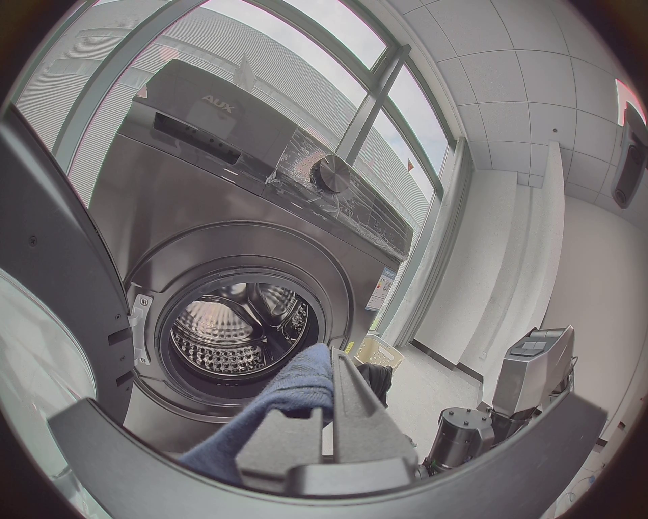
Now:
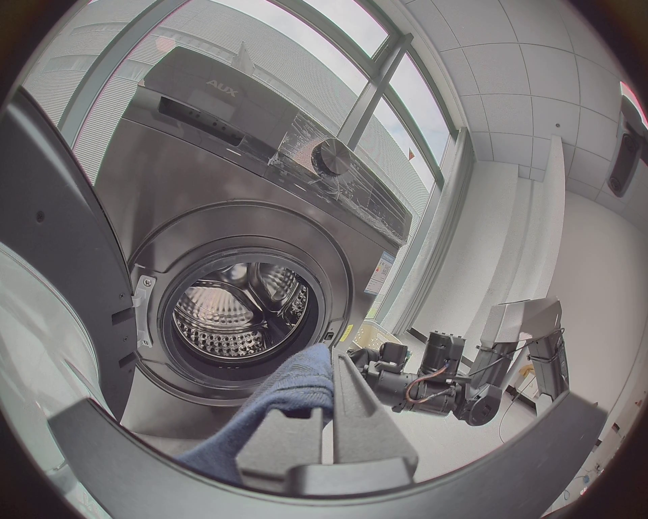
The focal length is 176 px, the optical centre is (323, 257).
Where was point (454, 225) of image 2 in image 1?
[455, 234]
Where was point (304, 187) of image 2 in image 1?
[302, 206]
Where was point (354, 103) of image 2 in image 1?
[353, 115]
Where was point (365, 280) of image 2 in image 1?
[366, 297]
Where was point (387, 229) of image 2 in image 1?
[388, 246]
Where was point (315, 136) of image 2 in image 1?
[314, 152]
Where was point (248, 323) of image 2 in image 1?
[247, 338]
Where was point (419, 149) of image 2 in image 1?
[418, 160]
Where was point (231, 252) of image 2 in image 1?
[228, 273]
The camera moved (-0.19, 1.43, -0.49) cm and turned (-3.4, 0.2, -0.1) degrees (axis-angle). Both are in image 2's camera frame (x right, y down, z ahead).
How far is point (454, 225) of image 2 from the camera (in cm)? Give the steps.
In image 1: (455, 234)
Lens distortion: too large to triangulate
Depth ~ 179.8 cm
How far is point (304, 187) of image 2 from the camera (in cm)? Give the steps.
In image 1: (302, 206)
Lens distortion: small
Corrected for the turn = (302, 206) rotated by (3.4, -0.2, 0.1) degrees = (301, 194)
Parallax in y = 194 - 187 = 7 px, too small to triangulate
Depth ~ 25.0 cm
